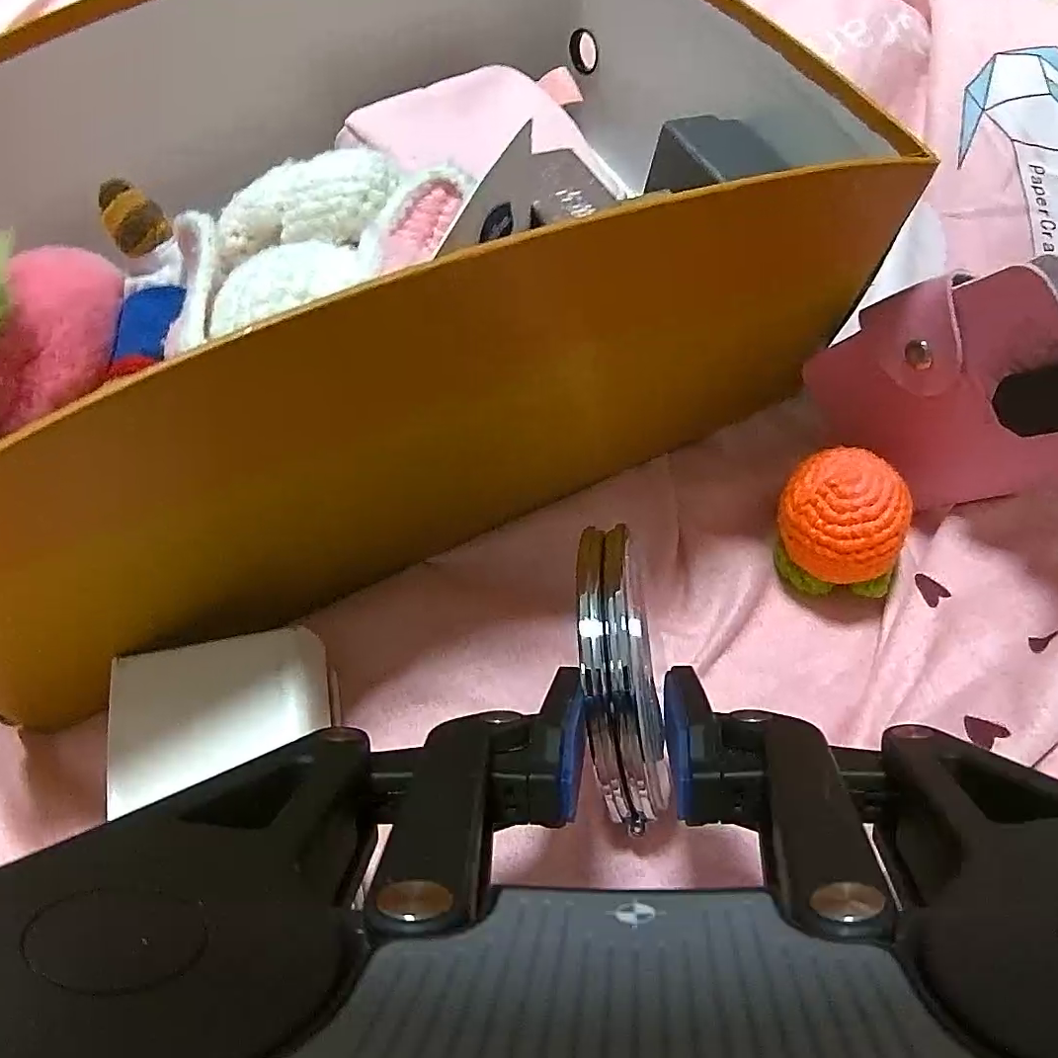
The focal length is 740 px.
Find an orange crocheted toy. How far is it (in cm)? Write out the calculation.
Location: (843, 523)
Edges: (841, 591), (847, 446)
Size in pixels = sqrt((847 - 841)^2 + (591 - 446)^2) = 145 px
Actual size: about 4.5 cm
Distance from the camera = focal length * actual size / size in pixels = 740 * 4.5 / 145 = 23.0 cm
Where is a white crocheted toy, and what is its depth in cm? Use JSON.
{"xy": [304, 226], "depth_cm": 17.7}
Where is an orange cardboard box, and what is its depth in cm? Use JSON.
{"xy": [393, 404], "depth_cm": 14.6}
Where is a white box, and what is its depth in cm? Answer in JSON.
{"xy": [220, 720], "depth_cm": 15.1}
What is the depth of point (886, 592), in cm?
22.7
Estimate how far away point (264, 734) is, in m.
0.15
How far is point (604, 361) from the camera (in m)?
0.18
